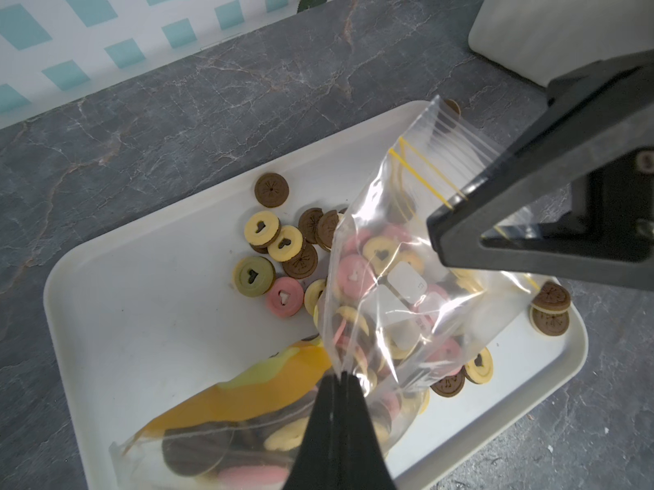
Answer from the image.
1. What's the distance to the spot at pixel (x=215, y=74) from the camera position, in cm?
28.9 centimeters
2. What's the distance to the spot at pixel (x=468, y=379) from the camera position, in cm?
21.7 centimeters
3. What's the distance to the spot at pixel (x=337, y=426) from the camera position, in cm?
7.3 centimeters
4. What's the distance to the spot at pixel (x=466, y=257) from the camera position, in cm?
10.1 centimeters
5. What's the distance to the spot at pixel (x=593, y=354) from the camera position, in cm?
23.6 centimeters
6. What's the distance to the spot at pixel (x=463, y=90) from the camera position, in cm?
29.7 centimeters
